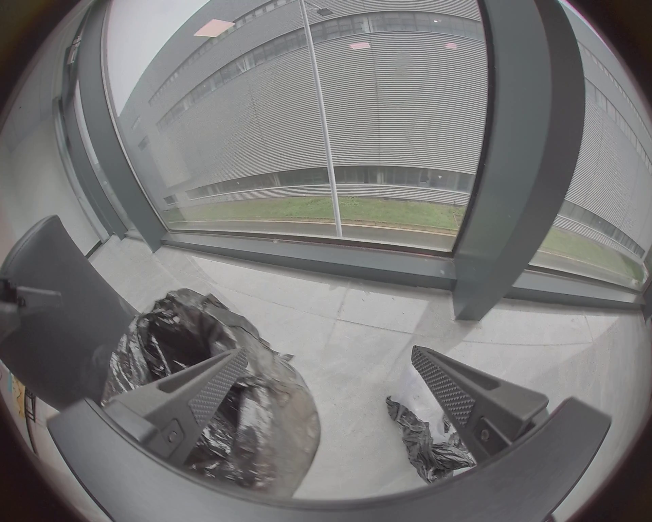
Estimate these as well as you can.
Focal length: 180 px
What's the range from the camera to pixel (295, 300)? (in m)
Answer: 0.425 m
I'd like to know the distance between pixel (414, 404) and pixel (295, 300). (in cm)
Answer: 32.5 cm
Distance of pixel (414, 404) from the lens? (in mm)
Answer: 192 mm
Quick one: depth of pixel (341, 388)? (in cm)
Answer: 28.7 cm
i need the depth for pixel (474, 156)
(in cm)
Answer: 22.9 cm
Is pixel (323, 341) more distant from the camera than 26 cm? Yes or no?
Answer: yes
